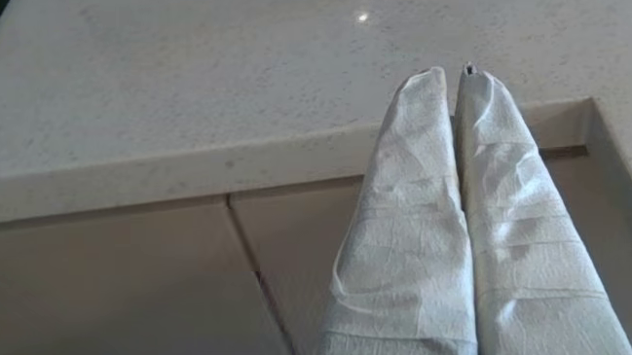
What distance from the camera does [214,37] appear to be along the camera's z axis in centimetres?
41.9

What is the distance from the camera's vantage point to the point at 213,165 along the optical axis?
35.5 centimetres

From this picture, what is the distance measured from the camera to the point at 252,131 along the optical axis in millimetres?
353

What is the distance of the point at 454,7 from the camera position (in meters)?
0.402

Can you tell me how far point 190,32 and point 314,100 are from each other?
119 millimetres

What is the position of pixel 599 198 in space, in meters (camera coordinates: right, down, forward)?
(0.156, 0.012, 0.334)

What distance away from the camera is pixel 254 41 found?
411 millimetres

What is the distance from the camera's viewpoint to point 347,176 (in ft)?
1.197

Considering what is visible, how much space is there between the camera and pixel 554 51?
35.7 cm

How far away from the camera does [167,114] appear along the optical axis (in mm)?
375

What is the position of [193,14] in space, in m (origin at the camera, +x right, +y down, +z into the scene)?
(-0.085, -0.114, 0.443)

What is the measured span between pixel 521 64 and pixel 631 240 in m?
0.118

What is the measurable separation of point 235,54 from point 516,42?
17.7cm

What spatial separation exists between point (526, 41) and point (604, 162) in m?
0.093

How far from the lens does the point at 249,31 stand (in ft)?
1.372

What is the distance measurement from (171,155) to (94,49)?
0.132 m

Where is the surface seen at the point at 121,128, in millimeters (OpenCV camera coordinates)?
(-110, -29, 373)
